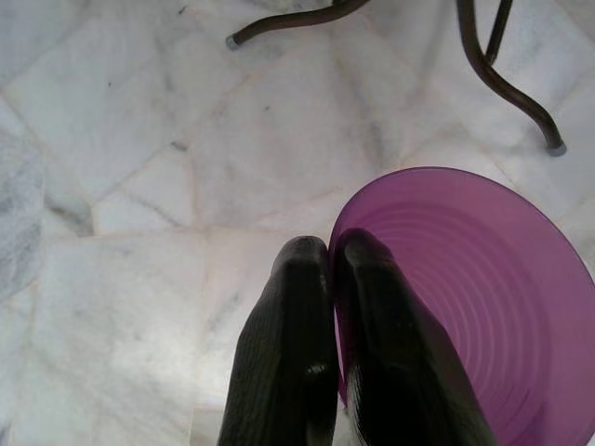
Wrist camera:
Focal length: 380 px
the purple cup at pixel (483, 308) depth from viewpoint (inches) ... 5
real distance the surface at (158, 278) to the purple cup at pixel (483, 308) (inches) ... 25
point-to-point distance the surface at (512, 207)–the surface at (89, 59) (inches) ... 36
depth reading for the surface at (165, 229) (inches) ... 27
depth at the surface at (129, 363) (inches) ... 26
